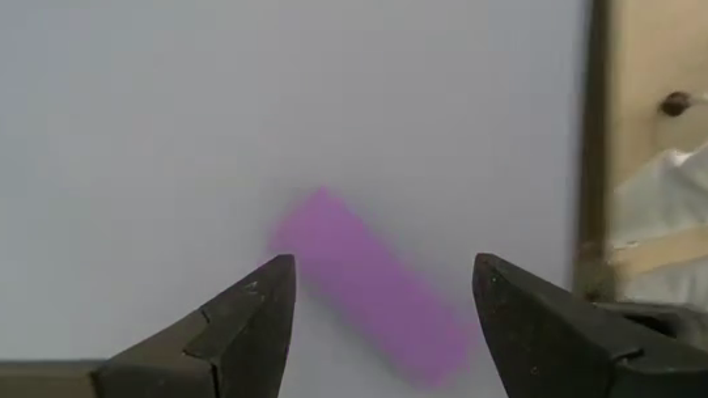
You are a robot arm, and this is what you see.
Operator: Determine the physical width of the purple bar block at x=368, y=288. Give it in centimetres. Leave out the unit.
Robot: 2.7
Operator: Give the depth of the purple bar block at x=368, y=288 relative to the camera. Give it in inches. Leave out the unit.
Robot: 5.7
